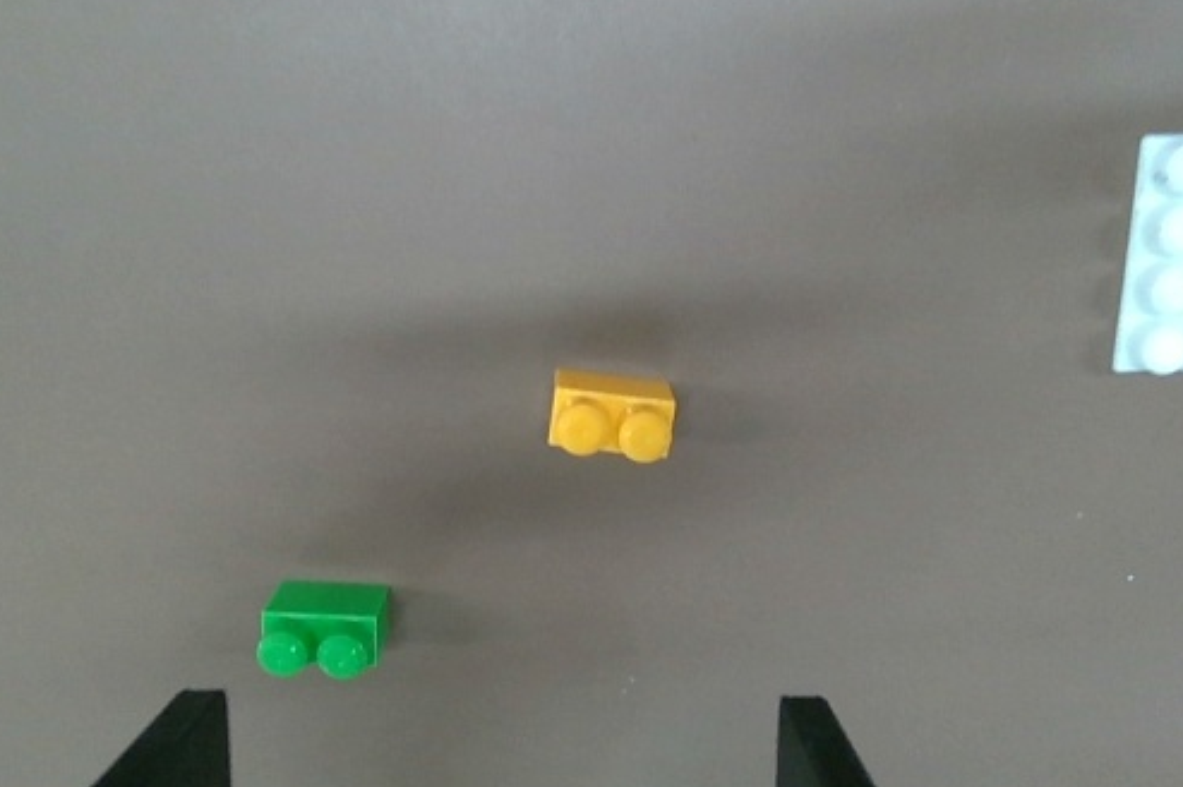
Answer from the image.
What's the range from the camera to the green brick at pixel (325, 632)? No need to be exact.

50 centimeters.

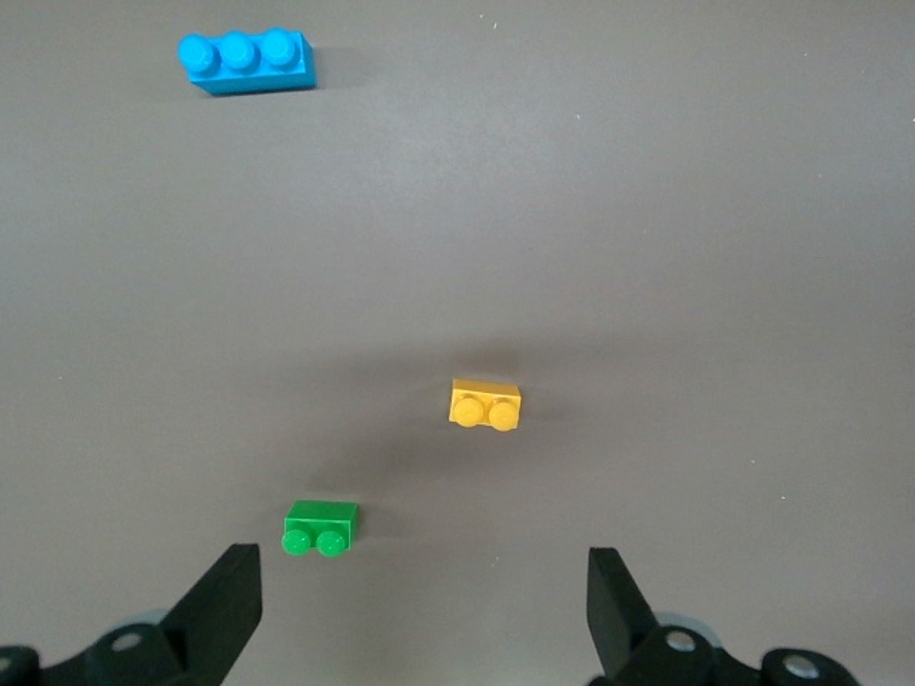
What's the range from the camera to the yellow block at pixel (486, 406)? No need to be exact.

50 centimeters.

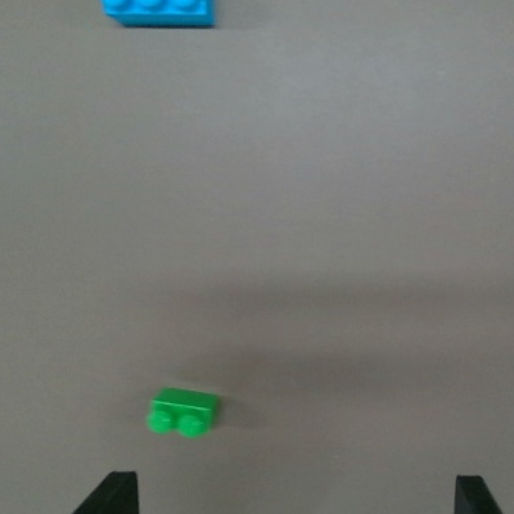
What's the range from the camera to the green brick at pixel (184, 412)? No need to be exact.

57 centimeters.

